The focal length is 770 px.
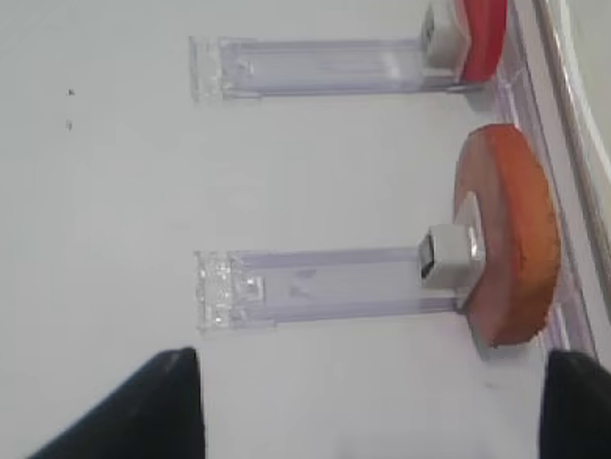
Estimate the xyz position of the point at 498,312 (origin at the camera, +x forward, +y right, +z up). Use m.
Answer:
(0.308, 0.079, -0.034)

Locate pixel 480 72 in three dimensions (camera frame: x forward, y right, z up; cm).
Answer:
(38.5, 8.9, 8.0)

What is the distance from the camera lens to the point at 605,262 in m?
0.376

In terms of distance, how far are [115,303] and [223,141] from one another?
3.87 inches

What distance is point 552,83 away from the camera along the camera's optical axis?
0.424 m

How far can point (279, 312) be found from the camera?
36.8 centimetres

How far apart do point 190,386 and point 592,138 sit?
0.356 m

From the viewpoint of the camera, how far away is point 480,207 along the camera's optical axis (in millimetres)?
323

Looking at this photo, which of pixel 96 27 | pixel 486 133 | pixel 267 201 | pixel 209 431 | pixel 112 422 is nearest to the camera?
pixel 112 422

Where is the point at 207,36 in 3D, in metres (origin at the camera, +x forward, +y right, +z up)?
(0.428, -0.054, 0.107)

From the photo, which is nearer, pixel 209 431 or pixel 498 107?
pixel 209 431

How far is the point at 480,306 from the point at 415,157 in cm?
10.2

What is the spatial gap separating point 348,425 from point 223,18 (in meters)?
0.233

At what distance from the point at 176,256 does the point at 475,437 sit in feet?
0.538

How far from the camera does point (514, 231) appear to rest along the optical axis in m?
0.287

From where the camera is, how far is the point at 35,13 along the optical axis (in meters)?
0.428

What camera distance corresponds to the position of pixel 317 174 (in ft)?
1.304

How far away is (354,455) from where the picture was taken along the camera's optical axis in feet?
1.127

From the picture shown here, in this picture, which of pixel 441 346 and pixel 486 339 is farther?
pixel 441 346

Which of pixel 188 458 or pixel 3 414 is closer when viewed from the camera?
pixel 188 458

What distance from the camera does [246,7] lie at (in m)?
0.437

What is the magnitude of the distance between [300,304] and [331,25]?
167mm

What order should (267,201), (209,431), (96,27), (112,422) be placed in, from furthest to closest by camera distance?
(96,27) > (267,201) > (209,431) > (112,422)
